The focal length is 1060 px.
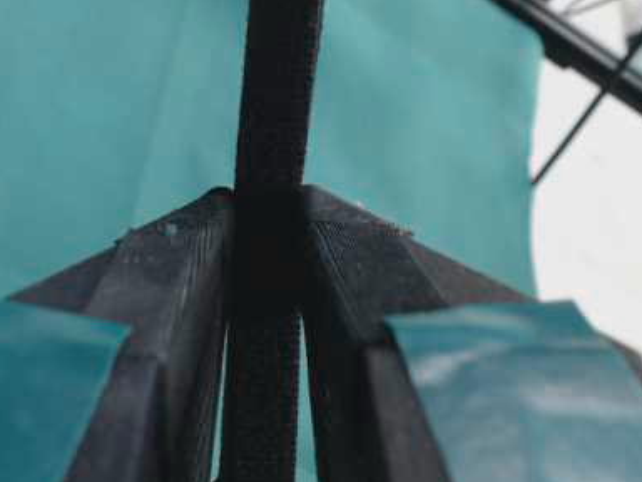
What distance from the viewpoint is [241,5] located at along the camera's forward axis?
556mm

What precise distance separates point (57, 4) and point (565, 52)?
1.398ft

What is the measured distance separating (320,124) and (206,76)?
70 millimetres

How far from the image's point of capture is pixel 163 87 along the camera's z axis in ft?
1.62

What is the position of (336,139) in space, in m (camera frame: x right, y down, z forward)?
(0.008, -0.053, 0.555)

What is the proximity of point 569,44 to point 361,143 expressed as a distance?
0.27 metres

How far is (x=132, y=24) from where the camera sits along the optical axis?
499mm

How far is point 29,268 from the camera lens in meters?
0.40

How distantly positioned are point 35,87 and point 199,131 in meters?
0.08

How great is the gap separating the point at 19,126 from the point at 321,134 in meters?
0.17

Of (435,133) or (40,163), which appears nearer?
(40,163)

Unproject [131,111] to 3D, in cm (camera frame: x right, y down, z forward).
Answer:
(-8.5, -5.8, 47.3)

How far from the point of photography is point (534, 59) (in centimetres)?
73.9

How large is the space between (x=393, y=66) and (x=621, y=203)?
40.3cm

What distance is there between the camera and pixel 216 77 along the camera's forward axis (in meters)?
0.52

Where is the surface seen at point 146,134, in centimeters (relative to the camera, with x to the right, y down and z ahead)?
(-7.8, -4.8, 47.3)

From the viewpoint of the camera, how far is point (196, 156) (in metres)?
0.49

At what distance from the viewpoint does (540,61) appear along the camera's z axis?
2.451 ft

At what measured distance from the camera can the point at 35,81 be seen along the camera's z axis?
1.466 feet
